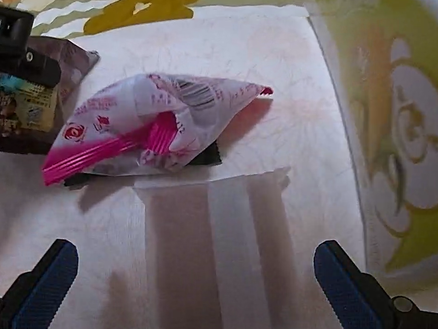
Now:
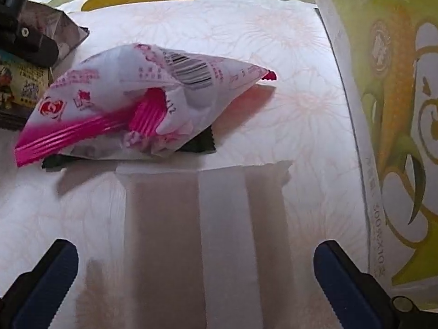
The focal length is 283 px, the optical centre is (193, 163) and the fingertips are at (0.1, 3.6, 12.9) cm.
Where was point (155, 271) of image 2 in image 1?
[173, 271]
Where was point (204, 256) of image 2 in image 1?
[216, 256]
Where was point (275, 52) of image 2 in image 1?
[271, 66]
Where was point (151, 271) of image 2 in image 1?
[170, 272]
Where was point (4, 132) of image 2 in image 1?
[21, 157]
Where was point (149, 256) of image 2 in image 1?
[167, 259]
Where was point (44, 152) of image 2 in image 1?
[69, 171]
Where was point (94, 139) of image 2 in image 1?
[113, 158]
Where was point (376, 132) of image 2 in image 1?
[364, 135]
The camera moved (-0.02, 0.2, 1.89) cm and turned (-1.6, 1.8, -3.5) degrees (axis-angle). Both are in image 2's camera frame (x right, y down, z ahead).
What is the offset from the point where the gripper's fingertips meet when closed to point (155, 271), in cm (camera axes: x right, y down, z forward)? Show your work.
Same point in image 1: (173, 271)
Lens distortion: small
Corrected for the turn = (173, 271) rotated by (1.6, -1.8, 3.5) degrees = (158, 261)
Parallax in y = 261 - 271 = -10 px
Pixels from centre = 261 - 163 = 98 px
Depth = (focal length * move down - pixels from centre * move ahead) / parallax = (283 * 0.2 - 98 * 1.89) / (-10) = (56.6 - 185.22) / (-10) = -128.62 / (-10) = 12.9 cm
Right of the camera ≈ -1.9 cm
Down from the camera ≈ 5.2 cm
From the fingertips = (right, down, depth) - fingertips = (-1.9, 5.2, 12.9) - (0.1, 3.6, 12.9) = (-2.0, 1.6, 0.0) cm
Would the fingertips close on that exact spot? maybe
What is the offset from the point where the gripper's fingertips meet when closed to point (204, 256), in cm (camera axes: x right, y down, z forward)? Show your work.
Same point in image 1: (216, 256)
Lens distortion: small
Corrected for the turn = (216, 256) rotated by (1.6, -1.8, 3.5) degrees = (201, 248)
Parallax in y = 248 - 256 = -8 px, too small to triangulate
Depth by eye ≈ 11.9 cm
Right of the camera ≈ 0.5 cm
Down from the camera ≈ 4.1 cm
From the fingertips = (right, down, depth) - fingertips = (0.5, 4.1, 11.9) - (0.1, 3.6, 12.9) = (0.4, 0.5, -1.0) cm
Would the fingertips close on that exact spot? yes
